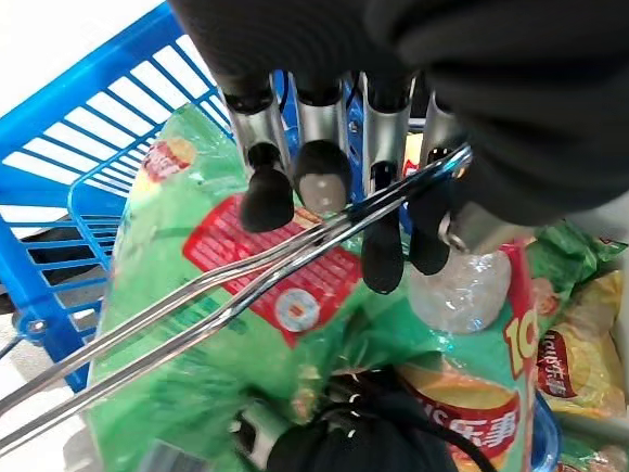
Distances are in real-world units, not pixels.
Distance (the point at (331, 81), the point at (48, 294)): 290 millimeters
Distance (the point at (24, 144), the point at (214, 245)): 181 millimeters
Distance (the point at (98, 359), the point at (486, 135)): 206 millimeters
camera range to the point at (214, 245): 171 millimeters
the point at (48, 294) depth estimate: 270 millimeters
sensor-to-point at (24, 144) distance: 249 millimeters
